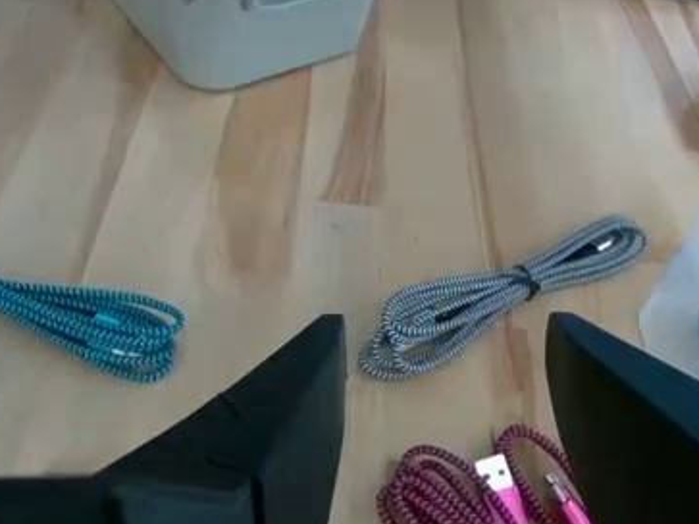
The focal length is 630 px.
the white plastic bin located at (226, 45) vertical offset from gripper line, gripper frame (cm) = 3.7 up
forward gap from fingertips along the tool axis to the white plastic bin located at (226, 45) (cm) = 25.2
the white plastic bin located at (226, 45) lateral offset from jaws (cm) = 10.4 left
